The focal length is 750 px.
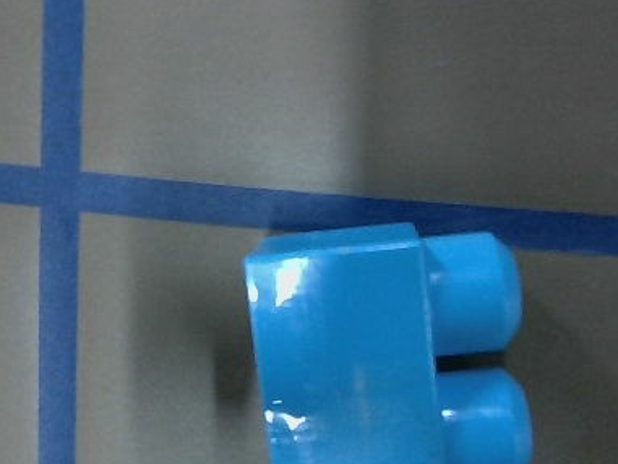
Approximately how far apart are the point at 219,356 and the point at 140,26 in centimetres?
8.2

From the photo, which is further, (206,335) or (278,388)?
(206,335)

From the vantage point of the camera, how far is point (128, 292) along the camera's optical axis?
7.46 inches

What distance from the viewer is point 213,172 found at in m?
0.184

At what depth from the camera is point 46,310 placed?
0.629ft

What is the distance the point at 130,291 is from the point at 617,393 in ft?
0.407

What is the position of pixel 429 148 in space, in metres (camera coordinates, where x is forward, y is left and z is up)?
(0.179, -0.029, 0.020)

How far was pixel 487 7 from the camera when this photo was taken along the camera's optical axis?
0.570 feet

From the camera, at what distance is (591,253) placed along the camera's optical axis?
17.9 centimetres

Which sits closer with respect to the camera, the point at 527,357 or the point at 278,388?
the point at 278,388

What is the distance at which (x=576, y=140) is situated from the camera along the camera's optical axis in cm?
17.6

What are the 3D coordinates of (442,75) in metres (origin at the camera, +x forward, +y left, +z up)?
(0.177, -0.031, 0.037)

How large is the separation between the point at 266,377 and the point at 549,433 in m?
0.078

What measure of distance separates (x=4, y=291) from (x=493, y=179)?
12.5cm

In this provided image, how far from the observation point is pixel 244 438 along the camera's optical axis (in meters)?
0.192

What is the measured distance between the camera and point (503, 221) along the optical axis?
18.0 centimetres

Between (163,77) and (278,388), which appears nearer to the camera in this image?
(278,388)

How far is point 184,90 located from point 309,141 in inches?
1.26

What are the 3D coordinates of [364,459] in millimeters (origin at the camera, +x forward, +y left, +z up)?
(157, -12, -48)

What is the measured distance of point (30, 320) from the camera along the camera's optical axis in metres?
0.193

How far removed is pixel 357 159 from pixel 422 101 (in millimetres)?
20
